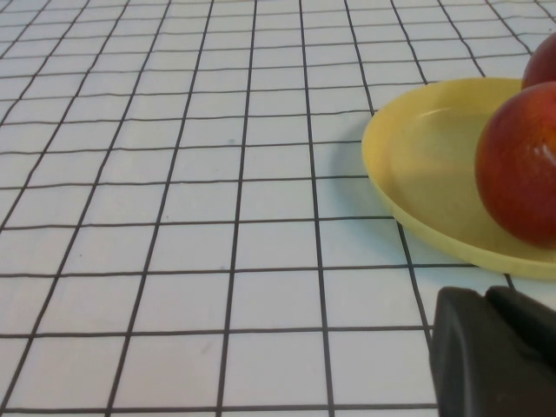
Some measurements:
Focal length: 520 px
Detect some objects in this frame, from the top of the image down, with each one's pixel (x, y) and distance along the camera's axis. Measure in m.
- red apple: [540, 68], 0.301 m
- yellow plate: [419, 149], 0.349 m
- red apple: [515, 161], 0.245 m

